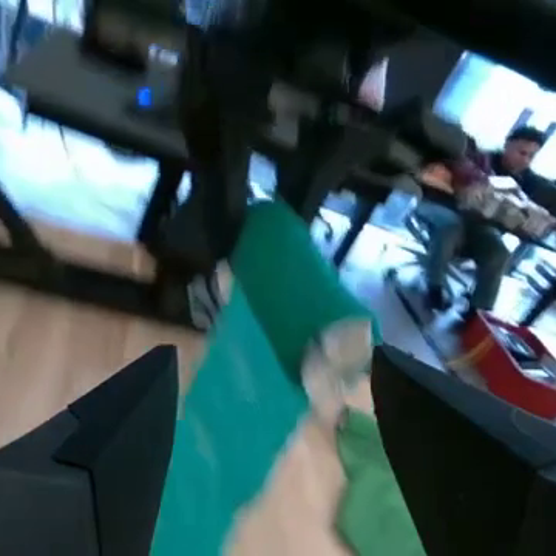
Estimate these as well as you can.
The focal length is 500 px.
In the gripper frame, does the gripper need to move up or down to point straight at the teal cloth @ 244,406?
down
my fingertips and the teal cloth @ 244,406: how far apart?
2.8 inches
